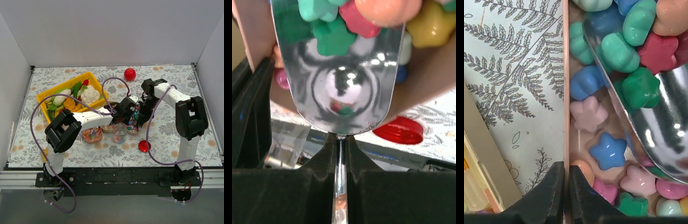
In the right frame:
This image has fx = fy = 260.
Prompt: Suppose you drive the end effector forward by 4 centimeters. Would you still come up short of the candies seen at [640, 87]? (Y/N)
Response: N

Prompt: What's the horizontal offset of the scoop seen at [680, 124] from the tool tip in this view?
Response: right by 6.1 centimeters

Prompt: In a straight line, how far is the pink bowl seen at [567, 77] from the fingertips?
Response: 5.2 centimeters

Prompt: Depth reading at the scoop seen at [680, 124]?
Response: 13.9 centimeters

